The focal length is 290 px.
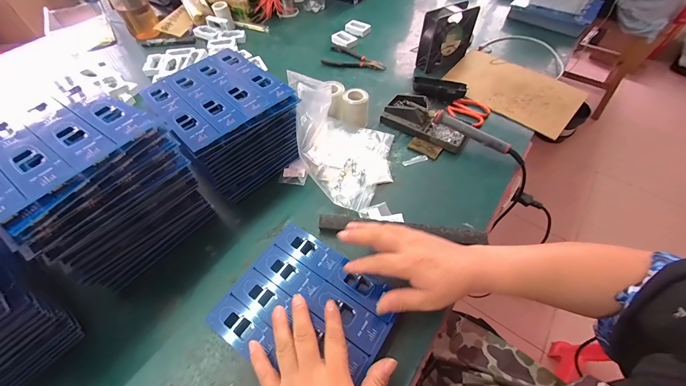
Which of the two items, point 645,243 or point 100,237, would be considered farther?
point 645,243

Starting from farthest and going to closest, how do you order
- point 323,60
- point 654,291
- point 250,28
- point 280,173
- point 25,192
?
point 250,28 → point 323,60 → point 280,173 → point 654,291 → point 25,192

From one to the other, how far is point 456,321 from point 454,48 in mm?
569

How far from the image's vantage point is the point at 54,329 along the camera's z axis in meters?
0.33

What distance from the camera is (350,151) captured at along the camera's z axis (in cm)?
50.2

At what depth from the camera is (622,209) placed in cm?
142.9

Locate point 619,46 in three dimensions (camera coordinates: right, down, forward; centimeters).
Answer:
(151.1, -79.8, 158.2)

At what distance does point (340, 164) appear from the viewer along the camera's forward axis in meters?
0.48

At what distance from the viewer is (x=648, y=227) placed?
1403 mm

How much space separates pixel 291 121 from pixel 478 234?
0.33m

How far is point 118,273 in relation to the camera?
14.92 inches

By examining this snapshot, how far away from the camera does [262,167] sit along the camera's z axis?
478mm

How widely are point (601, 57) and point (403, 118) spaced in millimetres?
1929

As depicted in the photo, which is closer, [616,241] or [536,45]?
[536,45]

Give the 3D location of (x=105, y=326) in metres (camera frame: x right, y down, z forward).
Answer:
(-0.304, 0.170, 0.370)

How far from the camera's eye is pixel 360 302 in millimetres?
362

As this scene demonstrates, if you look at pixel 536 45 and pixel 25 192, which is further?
pixel 536 45

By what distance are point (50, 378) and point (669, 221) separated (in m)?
2.12

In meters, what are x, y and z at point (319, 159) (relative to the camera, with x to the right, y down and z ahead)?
(-0.041, -0.057, 0.497)

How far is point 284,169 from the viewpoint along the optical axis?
0.50 metres

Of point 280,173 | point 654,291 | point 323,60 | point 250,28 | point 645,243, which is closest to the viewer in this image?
point 654,291

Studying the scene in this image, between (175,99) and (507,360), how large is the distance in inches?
25.48

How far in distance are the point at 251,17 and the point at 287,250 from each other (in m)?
0.71
